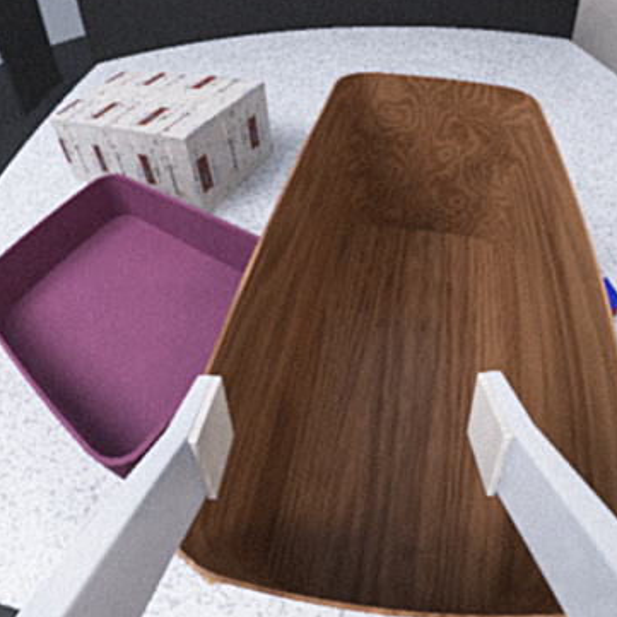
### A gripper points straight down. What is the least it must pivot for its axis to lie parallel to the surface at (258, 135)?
Around 0 degrees

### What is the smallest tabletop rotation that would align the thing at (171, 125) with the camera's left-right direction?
Around 28 degrees

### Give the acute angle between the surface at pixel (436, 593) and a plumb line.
Around 90 degrees

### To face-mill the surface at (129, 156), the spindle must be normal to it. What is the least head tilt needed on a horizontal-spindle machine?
Around 0 degrees

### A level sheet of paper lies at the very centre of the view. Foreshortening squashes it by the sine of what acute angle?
Around 51 degrees

